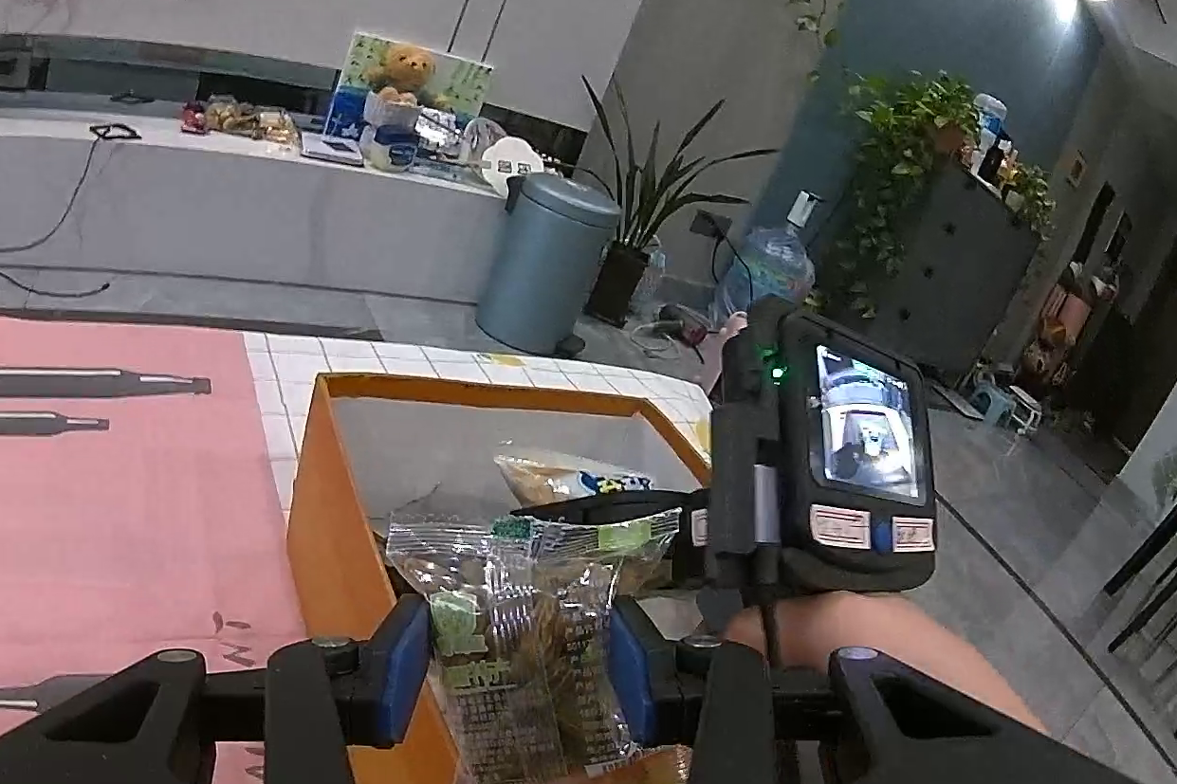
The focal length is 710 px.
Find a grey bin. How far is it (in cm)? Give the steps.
Location: (560, 228)
Edge pixels: (498, 246), (593, 283)
Size in pixels = sqrt((593 - 498)^2 + (283 - 246)^2) = 102 px
Real size: about 23.8 cm
Distance = focal length * real size / size in pixels = 710 * 23.8 / 102 = 165.7 cm
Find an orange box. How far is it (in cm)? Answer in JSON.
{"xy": [381, 442], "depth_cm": 37.8}
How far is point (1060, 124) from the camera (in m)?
2.67
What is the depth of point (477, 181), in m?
1.66
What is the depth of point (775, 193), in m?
2.28
